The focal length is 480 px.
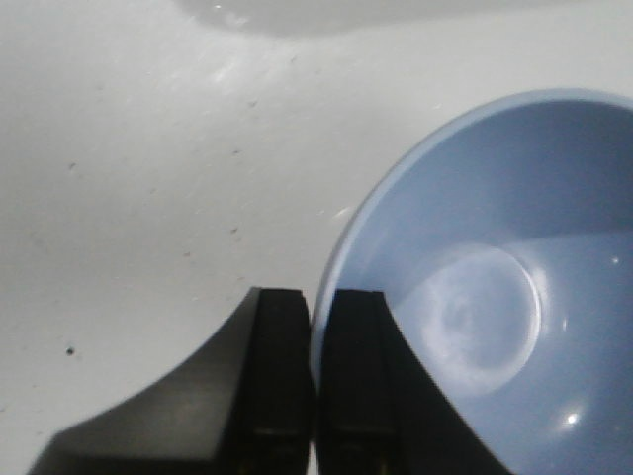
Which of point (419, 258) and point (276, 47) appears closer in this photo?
point (419, 258)

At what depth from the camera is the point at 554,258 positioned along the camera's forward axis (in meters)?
0.163

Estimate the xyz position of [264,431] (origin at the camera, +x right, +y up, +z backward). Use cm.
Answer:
(-0.8, -3.2, -7.2)

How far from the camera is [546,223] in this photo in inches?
6.20

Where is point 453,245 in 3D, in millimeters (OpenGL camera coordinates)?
(45, -10, -159)

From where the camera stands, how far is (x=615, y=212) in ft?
0.500

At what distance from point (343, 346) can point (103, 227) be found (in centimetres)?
16.7

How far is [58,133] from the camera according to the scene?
22.4 centimetres

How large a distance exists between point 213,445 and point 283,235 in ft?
0.544

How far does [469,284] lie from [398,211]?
4.3 centimetres

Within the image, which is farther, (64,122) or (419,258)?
(64,122)

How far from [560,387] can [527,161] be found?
0.078 m

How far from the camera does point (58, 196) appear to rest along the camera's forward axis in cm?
22.2

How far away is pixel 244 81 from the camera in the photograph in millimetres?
230

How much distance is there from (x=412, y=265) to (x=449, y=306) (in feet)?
0.067

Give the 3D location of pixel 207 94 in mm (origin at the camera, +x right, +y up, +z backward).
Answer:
(-52, 57, -229)

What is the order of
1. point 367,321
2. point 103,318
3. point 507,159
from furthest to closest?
point 103,318 > point 507,159 > point 367,321

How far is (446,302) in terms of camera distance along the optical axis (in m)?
0.162

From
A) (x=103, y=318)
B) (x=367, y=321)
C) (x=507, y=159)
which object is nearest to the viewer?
(x=367, y=321)

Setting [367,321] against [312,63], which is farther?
[312,63]

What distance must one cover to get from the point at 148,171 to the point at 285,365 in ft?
0.535

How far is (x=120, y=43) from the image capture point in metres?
0.228

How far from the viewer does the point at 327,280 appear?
12.1cm
